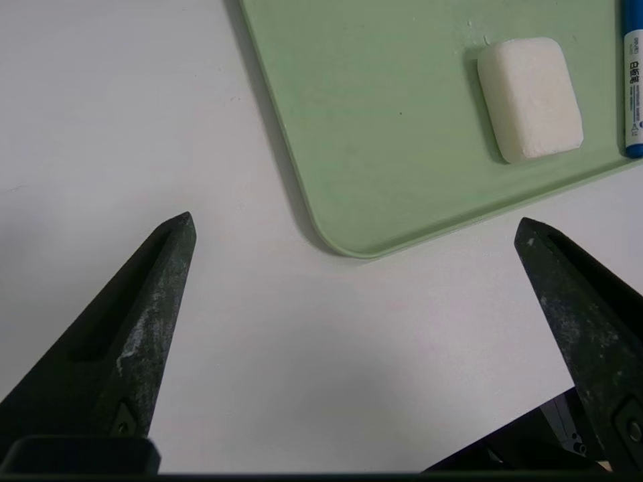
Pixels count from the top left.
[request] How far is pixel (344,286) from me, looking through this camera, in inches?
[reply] 10.7 in
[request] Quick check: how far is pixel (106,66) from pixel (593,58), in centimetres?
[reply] 36.9 cm
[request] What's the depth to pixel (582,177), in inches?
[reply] 13.3 in
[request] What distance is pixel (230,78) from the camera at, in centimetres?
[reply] 26.3 cm
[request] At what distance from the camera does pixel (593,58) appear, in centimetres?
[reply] 35.7 cm
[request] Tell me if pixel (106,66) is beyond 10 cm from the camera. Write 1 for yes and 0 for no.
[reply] 1
